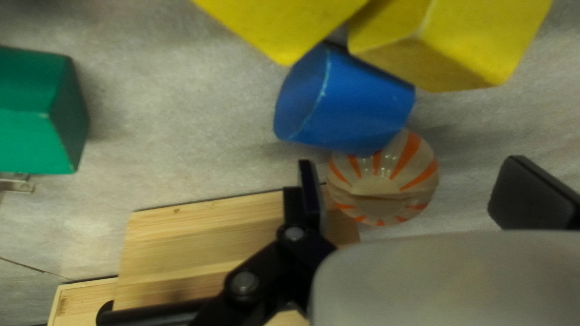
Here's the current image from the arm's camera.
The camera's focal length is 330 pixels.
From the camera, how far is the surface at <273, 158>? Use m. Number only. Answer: 0.193
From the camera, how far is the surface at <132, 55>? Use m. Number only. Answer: 0.118
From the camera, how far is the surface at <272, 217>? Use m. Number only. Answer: 0.212
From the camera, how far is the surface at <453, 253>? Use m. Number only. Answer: 0.077
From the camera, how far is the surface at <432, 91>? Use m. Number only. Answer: 0.114
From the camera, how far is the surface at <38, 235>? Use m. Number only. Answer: 0.262
